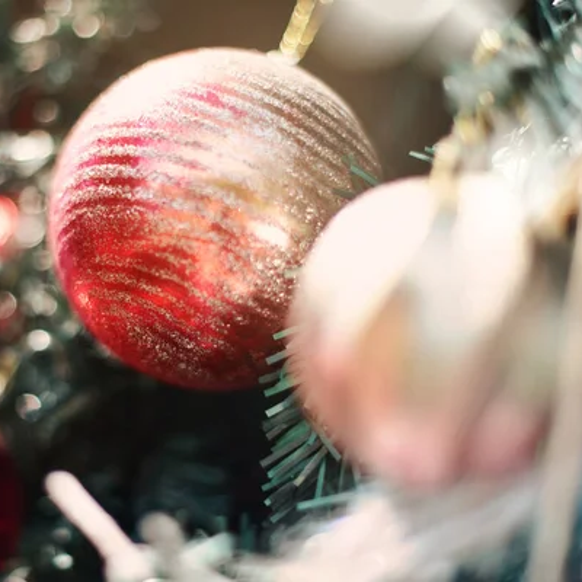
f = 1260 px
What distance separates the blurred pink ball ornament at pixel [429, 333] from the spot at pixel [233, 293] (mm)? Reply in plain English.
Taking depth into account, the blurred pink ball ornament at pixel [429, 333] and the spot at pixel [233, 293] are 76 millimetres apart.
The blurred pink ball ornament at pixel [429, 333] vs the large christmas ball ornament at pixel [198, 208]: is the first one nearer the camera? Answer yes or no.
Yes.
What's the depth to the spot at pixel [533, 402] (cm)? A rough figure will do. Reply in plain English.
In camera coordinates, the spot at pixel [533, 402] has a depth of 23 centimetres.
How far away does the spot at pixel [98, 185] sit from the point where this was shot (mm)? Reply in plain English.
From where the picture was taken, the spot at pixel [98, 185] is about 304 millimetres away.
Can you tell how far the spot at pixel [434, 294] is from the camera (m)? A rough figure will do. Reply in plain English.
The camera sees the spot at pixel [434, 294] at a depth of 0.23 metres.
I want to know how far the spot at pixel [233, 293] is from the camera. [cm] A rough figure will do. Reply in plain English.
The spot at pixel [233, 293] sits 30 centimetres from the camera.
